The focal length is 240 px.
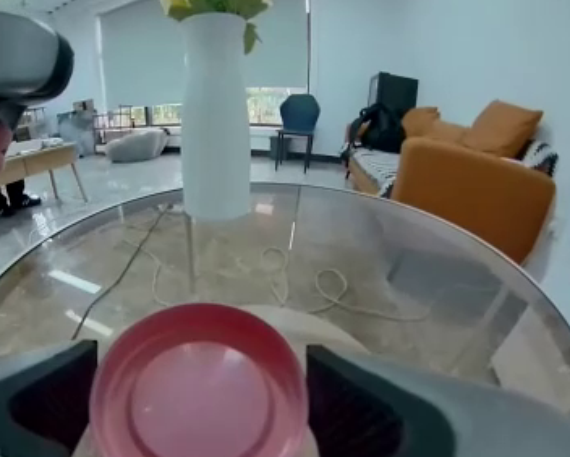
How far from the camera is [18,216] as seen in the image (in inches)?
42.09

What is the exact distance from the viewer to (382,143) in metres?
1.781

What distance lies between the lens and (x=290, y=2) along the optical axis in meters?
2.632

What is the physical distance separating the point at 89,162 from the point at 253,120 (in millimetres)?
2558

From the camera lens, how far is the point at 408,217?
0.426 meters

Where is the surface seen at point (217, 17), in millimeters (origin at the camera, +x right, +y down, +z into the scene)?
(-53, -220, 199)

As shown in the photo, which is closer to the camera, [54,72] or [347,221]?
[54,72]

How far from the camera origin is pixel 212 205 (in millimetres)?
290

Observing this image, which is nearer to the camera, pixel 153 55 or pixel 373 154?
pixel 373 154

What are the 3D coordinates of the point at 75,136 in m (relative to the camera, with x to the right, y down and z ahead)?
(-3.379, -1.584, 2.894)

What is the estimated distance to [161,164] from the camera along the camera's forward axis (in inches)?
105.43

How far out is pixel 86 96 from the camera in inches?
118.54

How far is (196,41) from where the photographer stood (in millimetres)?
209

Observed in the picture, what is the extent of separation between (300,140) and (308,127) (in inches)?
27.97

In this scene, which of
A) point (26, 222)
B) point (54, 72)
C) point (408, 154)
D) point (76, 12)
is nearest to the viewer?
point (54, 72)

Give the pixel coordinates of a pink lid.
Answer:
(199, 405)

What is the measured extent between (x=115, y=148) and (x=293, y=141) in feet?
8.121

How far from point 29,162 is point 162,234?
60.09 inches
